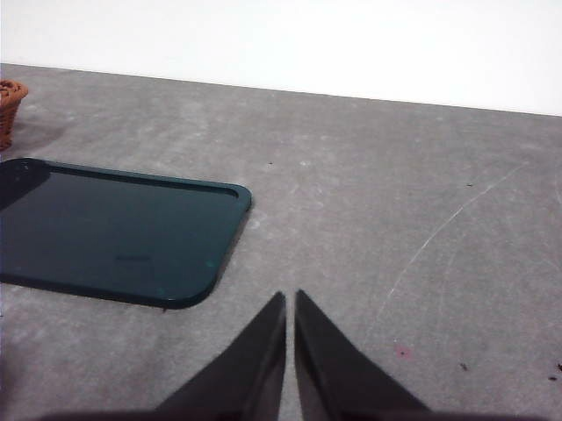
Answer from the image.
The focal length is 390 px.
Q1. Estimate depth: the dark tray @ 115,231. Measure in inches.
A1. 13.1 inches.

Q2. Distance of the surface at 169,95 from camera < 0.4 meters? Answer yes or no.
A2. No.

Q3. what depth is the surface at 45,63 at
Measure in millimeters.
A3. 751 millimeters.

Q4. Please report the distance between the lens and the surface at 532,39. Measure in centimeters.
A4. 60.5 centimeters.

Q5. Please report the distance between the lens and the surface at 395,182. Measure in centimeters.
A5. 43.8 centimeters.

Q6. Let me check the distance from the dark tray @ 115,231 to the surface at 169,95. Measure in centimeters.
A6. 38.4 centimeters.

